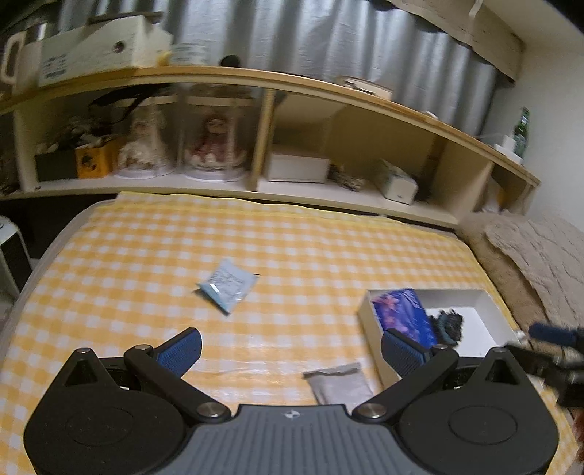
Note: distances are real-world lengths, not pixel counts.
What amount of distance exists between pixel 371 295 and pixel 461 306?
261mm

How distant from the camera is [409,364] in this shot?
0.10 m

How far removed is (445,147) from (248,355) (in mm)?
1006

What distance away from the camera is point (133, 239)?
447mm

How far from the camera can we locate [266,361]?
34.9 cm

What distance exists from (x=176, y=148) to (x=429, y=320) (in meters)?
0.71

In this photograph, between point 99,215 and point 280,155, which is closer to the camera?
point 99,215

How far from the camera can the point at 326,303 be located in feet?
1.48

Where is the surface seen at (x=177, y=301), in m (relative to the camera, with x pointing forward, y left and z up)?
(0.379, 0.168, -0.051)

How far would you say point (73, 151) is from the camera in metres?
0.52

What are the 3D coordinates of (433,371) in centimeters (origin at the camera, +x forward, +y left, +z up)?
(7.4, -4.6, -3.3)

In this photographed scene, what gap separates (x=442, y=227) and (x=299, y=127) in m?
0.56

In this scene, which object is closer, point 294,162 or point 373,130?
point 294,162

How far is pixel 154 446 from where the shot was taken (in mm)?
42

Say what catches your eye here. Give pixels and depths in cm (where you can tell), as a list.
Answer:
- yellow checked bedspread (255, 238): 53.3 cm
- white box (481, 305): 49.7 cm
- light blue pouch (226, 285): 41.7 cm
- brown fuzzy blanket (540, 255)
- grey pouch (339, 383): 32.9 cm
- blue-purple packet (403, 314): 37.6 cm

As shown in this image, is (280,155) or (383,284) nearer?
(383,284)

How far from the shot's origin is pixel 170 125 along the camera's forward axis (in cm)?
60.7

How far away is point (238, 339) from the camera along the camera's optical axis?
0.36 metres
